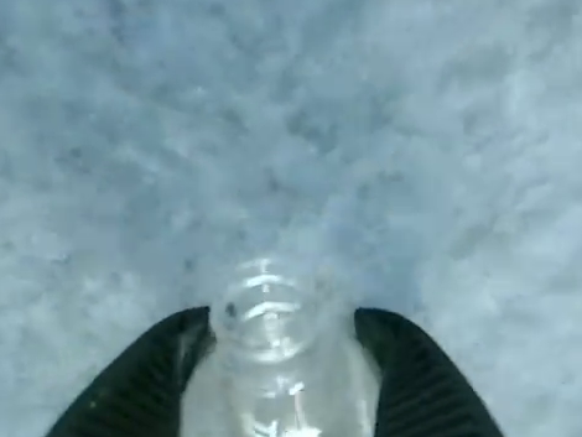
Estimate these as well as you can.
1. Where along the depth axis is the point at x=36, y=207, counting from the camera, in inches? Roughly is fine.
5 inches or so.
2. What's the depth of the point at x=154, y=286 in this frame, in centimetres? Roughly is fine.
I'd say 12 centimetres.
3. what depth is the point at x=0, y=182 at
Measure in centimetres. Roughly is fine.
The point at x=0, y=182 sits about 12 centimetres away.
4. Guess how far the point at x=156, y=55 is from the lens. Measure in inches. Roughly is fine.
I'd estimate 4 inches.
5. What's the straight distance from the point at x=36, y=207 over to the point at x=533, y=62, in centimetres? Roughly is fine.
Looks like 10 centimetres.
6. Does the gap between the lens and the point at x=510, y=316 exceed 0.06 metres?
Yes
